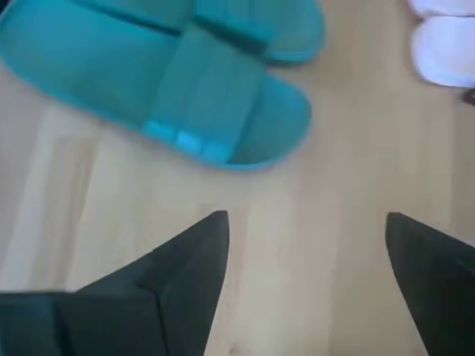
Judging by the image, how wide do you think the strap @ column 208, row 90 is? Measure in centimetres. Close to 6.9 cm.
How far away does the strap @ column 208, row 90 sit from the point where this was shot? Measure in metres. Approximately 0.247 m.
